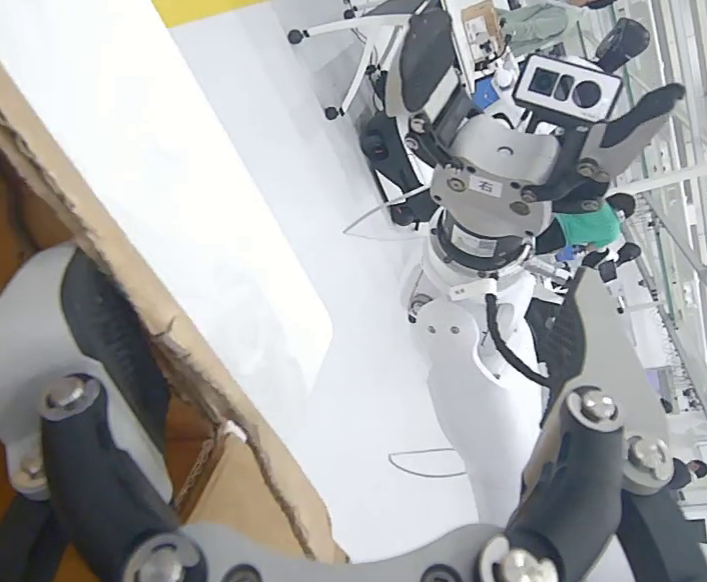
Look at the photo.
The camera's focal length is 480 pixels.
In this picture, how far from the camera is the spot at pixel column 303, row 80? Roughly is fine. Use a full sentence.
The z-distance from the camera to the spot at pixel column 303, row 80 is 88 in.

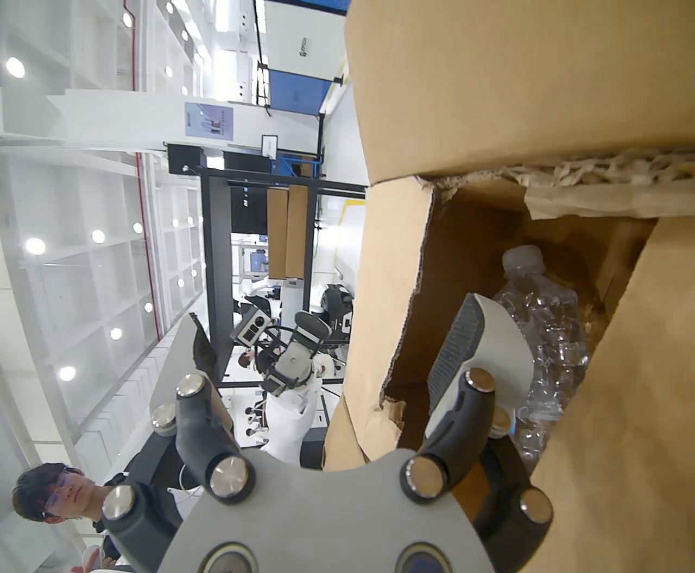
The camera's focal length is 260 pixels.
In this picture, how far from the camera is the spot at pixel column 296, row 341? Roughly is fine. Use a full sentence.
The z-distance from the camera to the spot at pixel column 296, row 341 is 16 in.

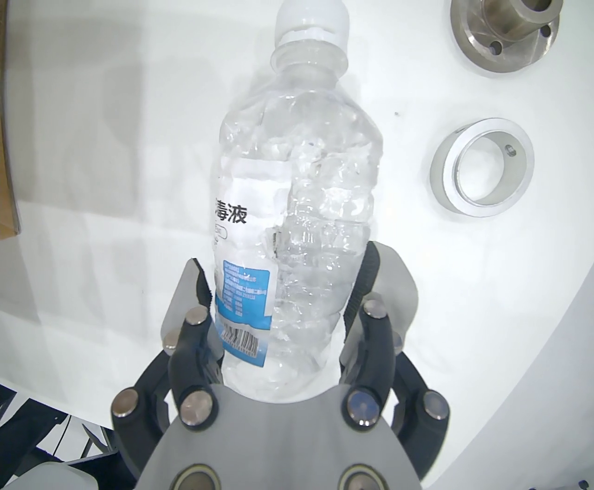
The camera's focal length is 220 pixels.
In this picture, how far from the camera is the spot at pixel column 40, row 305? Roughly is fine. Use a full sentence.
The z-distance from the camera to the spot at pixel column 40, row 305 is 7 in.

